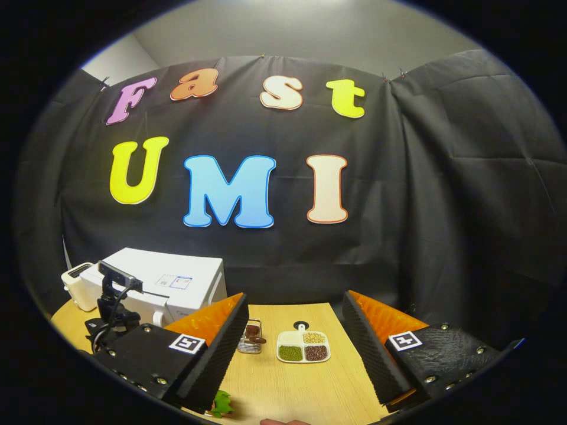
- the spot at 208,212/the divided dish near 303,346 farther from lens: The spot at 208,212
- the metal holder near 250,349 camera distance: 38.1cm
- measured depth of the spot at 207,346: 6.7cm
